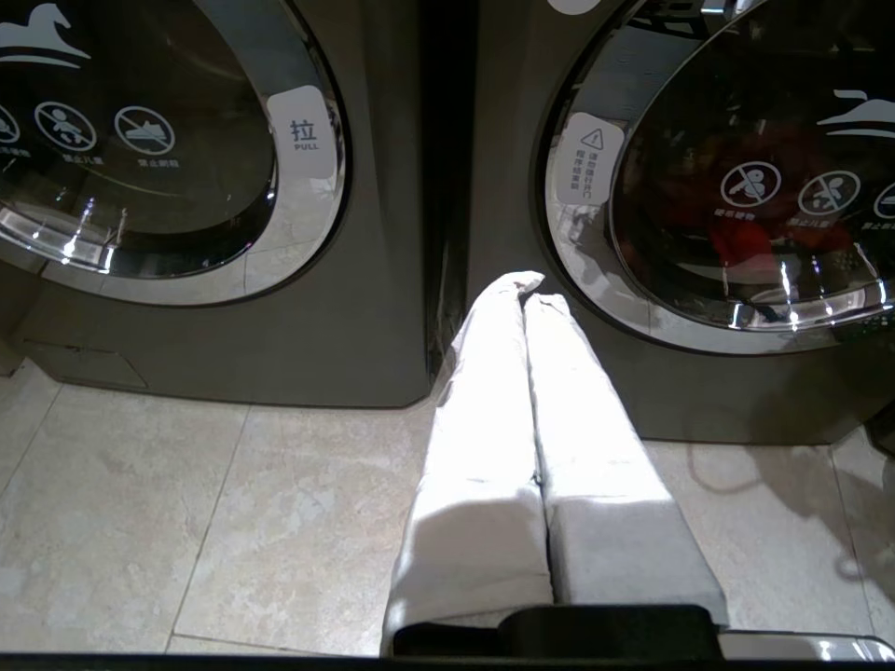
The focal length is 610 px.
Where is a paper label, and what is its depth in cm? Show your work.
Pixel: (591, 141)
Edges: (556, 153), (614, 169)
Size in pixels = sqrt((614 - 556)^2 + (169 - 153)^2) = 60 px
Real size: about 5.7 cm
Distance = focal length * real size / size in pixels = 610 * 5.7 / 60 = 58.0 cm
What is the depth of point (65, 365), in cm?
101.3
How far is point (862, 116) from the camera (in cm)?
52.8
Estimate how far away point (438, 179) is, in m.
0.699
